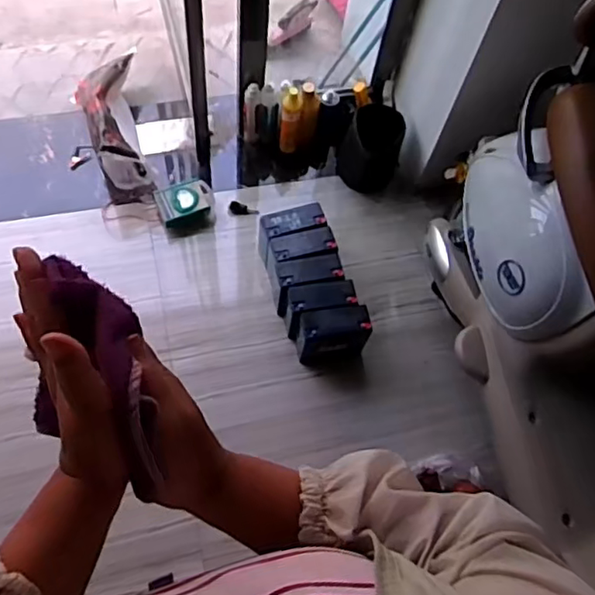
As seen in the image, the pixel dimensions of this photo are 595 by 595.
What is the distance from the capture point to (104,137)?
1.570 meters

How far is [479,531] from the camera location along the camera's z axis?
1.310 feet

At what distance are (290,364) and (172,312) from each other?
1.198ft

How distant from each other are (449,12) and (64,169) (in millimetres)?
1178

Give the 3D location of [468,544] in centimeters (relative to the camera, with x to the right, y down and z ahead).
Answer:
(11.5, 16.7, 39.1)

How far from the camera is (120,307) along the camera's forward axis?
39.2 cm

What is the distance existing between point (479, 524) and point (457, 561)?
3.4 centimetres

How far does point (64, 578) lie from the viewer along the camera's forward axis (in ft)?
1.208

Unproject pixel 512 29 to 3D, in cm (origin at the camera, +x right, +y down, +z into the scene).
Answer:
(50.6, -62.9, 136.3)

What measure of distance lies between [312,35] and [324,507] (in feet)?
6.719

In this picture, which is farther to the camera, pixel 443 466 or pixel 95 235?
pixel 95 235

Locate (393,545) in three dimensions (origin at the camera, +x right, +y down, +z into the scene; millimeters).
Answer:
(67, 173, 405)

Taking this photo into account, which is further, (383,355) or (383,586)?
(383,355)

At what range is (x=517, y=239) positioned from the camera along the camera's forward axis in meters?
1.225

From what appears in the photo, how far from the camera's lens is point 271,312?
1.631m

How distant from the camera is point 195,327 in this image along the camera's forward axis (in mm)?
1648

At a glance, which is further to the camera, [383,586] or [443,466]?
[443,466]

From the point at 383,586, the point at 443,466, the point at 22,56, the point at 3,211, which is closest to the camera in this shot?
the point at 383,586

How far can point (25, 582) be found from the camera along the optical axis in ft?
1.141

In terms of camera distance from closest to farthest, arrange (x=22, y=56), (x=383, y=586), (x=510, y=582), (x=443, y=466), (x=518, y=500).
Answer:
(x=383, y=586) → (x=510, y=582) → (x=518, y=500) → (x=443, y=466) → (x=22, y=56)

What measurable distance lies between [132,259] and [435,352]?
3.143ft

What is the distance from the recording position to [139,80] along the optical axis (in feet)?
6.705

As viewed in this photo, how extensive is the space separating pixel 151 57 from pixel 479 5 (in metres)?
1.208
